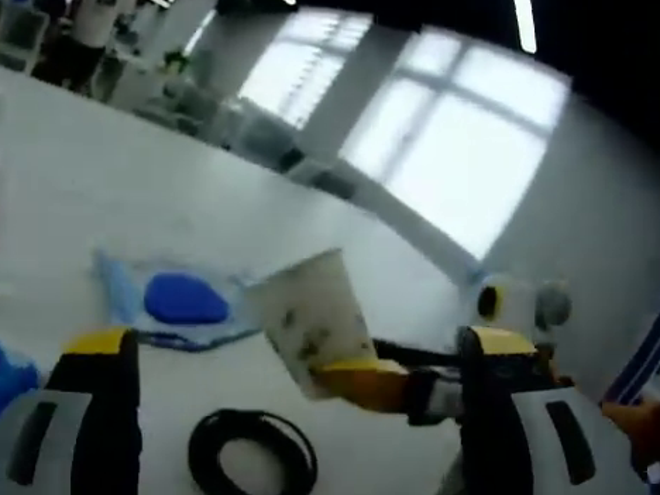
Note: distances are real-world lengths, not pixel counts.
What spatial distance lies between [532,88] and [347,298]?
8.934ft

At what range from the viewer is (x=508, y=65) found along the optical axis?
193.8cm

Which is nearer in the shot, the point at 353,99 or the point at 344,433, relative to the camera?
the point at 344,433

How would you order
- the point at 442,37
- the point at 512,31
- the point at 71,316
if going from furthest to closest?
the point at 442,37 > the point at 512,31 > the point at 71,316

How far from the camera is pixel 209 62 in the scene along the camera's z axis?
4322 millimetres

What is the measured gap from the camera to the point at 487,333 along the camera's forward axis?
89 millimetres

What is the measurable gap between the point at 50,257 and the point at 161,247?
0.567 feet

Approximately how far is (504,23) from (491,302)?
10.269ft

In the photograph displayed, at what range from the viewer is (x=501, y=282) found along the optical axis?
0.195 m

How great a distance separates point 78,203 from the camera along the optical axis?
303 millimetres

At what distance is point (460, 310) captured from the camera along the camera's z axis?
3.833ft

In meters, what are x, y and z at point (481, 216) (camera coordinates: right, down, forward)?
(1.173, -0.201, 2.096)

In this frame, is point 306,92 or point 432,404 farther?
point 306,92

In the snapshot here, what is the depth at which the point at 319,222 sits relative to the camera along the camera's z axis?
3.407 feet

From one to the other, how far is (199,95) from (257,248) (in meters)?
2.647

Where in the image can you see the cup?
[310, 322]

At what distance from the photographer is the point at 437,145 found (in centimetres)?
234.1

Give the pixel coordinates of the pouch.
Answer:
(174,298)

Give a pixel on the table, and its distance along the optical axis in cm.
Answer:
(61,171), 31.7 cm

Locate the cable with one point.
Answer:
(251, 467)

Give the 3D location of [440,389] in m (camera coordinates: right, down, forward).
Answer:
(0.061, 0.079, 0.143)
